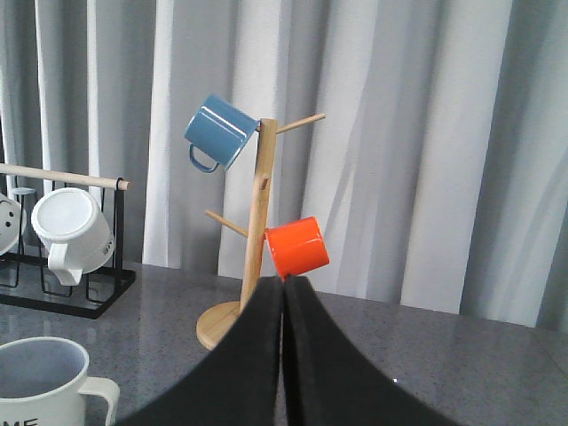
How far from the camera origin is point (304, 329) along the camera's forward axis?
8.5cm

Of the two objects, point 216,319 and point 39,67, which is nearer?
point 216,319

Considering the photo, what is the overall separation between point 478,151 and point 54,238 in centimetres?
57.8

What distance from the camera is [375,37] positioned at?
622mm

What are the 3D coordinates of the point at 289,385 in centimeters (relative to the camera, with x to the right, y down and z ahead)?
(0.2, 3.8, 9.3)

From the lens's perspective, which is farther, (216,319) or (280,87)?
(280,87)

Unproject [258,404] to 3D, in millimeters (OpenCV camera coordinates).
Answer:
(-3, 28, 60)

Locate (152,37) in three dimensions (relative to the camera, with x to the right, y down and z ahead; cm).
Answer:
(-20.5, -26.3, 70.2)

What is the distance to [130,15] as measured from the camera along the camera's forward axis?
0.70 metres

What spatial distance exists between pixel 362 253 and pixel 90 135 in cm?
49.1

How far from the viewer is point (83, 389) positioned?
0.34 meters

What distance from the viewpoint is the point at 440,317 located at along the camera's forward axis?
69.9 cm

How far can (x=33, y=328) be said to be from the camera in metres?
0.55

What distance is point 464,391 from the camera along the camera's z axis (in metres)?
0.53

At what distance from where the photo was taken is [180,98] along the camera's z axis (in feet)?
2.29

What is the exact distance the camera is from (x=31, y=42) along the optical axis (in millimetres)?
722

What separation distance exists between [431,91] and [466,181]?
0.14 m

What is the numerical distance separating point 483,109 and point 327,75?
22.6 cm

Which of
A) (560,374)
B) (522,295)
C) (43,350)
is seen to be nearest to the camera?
(43,350)

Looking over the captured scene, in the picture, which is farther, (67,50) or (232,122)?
(67,50)

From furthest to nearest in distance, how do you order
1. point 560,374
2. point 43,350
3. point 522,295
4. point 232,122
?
1. point 522,295
2. point 560,374
3. point 232,122
4. point 43,350

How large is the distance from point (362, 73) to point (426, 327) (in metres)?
0.39

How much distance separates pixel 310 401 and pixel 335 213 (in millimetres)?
645
